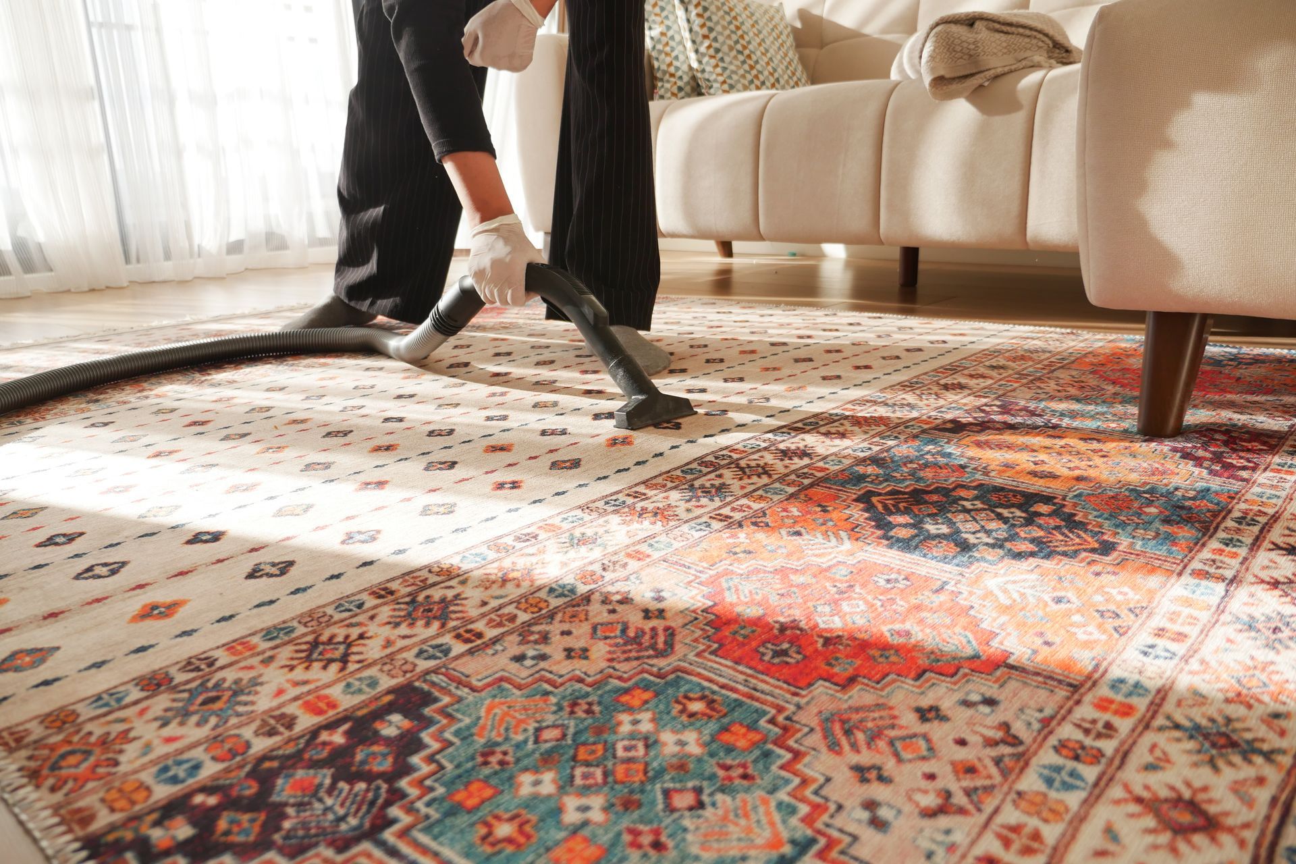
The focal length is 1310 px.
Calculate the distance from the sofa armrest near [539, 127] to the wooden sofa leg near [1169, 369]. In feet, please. 6.5 ft
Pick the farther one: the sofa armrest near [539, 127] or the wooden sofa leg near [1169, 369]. the sofa armrest
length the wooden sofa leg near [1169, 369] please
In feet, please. 0.6 ft
